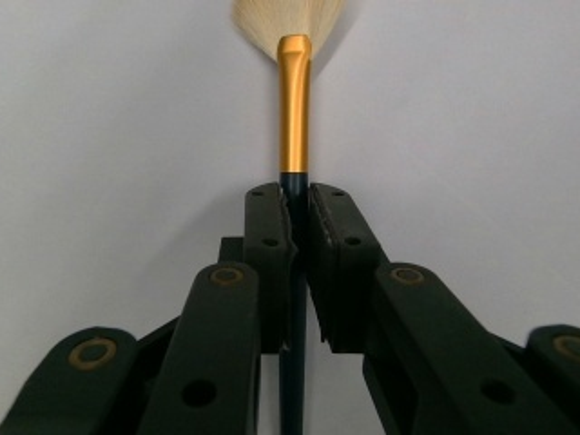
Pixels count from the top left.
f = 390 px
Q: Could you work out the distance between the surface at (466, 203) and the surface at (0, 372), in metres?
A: 0.135 metres
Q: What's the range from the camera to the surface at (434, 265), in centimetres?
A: 11.3 centimetres
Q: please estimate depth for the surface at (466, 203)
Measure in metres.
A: 0.113 metres
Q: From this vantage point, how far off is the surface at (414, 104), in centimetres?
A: 11.0 centimetres
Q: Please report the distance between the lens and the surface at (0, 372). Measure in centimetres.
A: 9.9 centimetres
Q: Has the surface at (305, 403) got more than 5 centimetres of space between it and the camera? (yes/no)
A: yes
